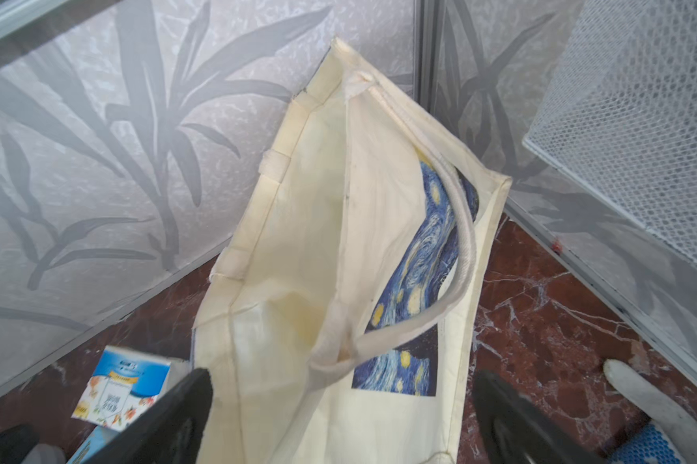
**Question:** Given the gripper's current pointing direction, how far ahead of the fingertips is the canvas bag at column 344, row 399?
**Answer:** around 4.9 cm

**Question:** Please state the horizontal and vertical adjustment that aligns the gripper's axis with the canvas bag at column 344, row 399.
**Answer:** 0.2 cm right, 8.7 cm down

